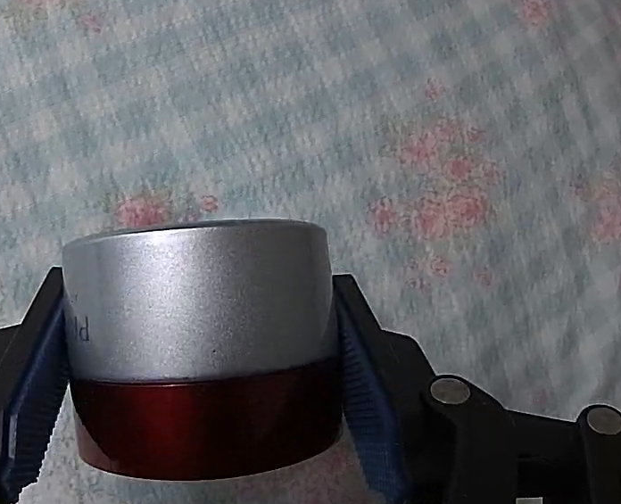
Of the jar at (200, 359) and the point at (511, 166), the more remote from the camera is the point at (511, 166).
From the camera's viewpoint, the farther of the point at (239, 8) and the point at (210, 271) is the point at (239, 8).
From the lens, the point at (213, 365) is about 82 mm away.
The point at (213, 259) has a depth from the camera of 87 mm.
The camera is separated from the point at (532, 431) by 83 mm.
